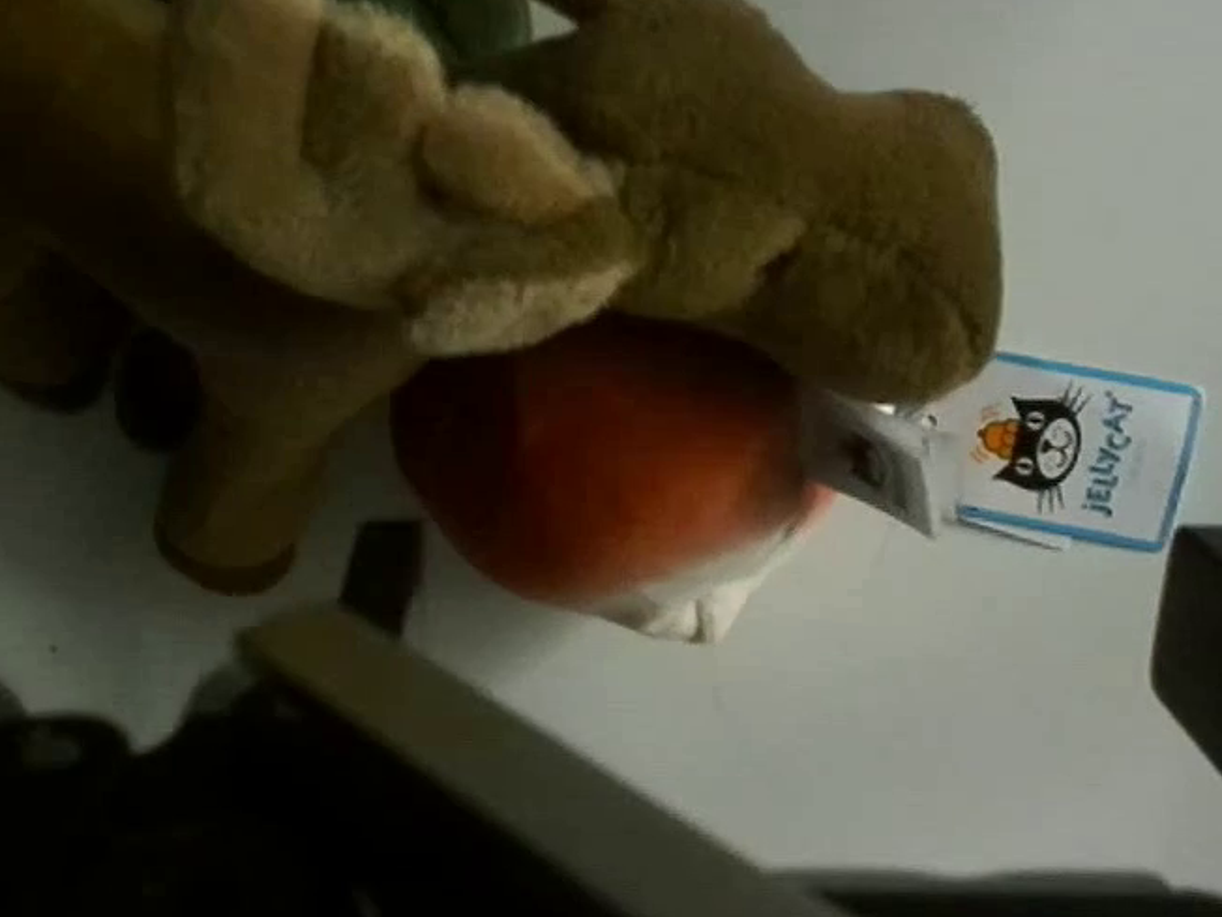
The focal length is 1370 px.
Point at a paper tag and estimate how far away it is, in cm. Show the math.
Position in the image: (1078, 434)
Opposite edges: (1040, 531), (1069, 365)
Span in the image = √((1069 − 1040)² + (531 − 365)²) = 169 px
Actual span ≈ 3.3 cm
Depth = focal length × actual span ÷ span in the image = 1370 × 3.3 ÷ 169 = 26.8 cm
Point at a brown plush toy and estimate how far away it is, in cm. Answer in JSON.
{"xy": [210, 167], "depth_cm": 16.8}
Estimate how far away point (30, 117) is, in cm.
21.0
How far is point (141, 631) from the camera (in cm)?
33.1
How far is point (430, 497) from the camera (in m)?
0.239
